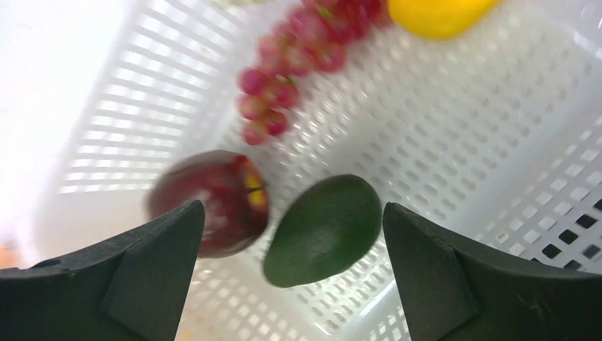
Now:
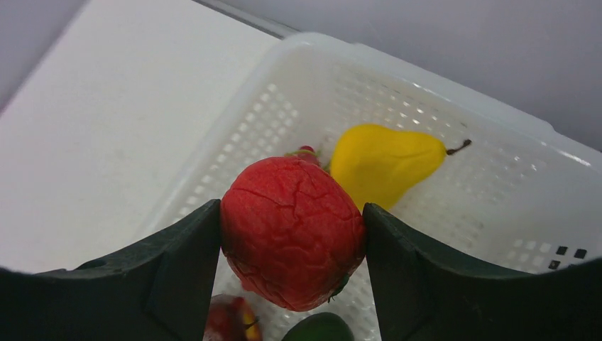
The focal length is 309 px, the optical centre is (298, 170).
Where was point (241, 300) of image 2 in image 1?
[243, 158]
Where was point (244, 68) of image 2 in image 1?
out of view
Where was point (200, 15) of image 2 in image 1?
out of view
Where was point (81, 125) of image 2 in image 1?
out of view
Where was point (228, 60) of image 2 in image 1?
out of view
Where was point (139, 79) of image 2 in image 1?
out of view
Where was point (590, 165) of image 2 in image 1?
out of view
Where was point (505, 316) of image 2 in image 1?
on the gripper
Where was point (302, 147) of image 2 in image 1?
out of view
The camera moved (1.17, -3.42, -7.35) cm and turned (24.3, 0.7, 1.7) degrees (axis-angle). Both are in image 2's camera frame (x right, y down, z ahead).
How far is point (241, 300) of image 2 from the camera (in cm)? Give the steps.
Match in image 1: (243, 158)
Lens distortion: small
With the camera's turn undone = (243, 158) rotated by (-24.3, -0.7, -1.7) degrees = (236, 297)
Shift in x = 236 - 241 = -5 px, too small to triangulate
Depth by eye ~ 26.3 cm
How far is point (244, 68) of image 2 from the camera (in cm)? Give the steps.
Match in image 1: out of view, so can't triangulate
Depth by eye ~ 38.3 cm
